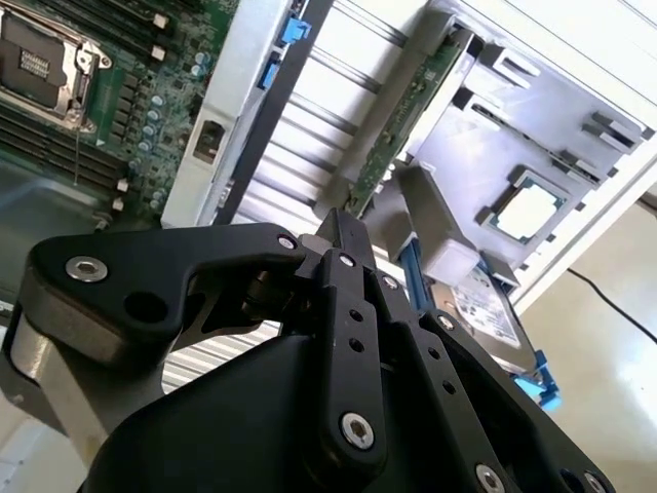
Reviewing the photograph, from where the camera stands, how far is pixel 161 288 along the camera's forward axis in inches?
2.92

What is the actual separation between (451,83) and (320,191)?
6.28 inches

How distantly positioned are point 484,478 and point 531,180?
0.343m

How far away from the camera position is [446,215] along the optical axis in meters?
0.279

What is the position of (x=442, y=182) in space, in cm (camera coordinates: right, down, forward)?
(10.5, -5.8, 36.8)

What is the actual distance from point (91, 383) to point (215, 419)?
21mm

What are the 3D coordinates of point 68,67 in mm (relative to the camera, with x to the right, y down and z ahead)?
(-194, -134, 301)

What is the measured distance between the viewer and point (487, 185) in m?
0.370

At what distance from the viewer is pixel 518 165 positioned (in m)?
0.360

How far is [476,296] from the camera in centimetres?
34.3

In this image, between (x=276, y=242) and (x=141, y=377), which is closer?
(x=141, y=377)

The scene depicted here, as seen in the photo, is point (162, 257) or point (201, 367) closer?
point (162, 257)

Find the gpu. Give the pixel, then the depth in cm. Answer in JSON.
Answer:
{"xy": [402, 115], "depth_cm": 29.5}

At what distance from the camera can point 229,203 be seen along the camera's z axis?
362 mm

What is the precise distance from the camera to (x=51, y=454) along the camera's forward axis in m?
1.119

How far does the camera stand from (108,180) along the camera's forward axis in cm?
35.3

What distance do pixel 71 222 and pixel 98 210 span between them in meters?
0.031

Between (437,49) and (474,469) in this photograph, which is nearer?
(474,469)
